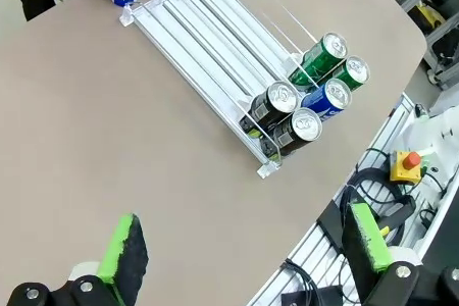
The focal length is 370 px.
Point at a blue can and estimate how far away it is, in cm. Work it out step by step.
Location: (333, 96)
Edge pixels: (318, 86), (337, 113)
Size in pixels = sqrt((337 - 318)^2 + (113 - 86)^2) = 33 px
Actual size: about 5.2 cm
Distance from the camera = focal length * actual size / size in pixels = 370 * 5.2 / 33 = 58.3 cm
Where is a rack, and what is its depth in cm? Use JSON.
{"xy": [194, 19], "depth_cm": 68.5}
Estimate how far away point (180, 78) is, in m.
0.638
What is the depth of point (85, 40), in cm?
60.1
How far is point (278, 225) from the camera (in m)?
0.609
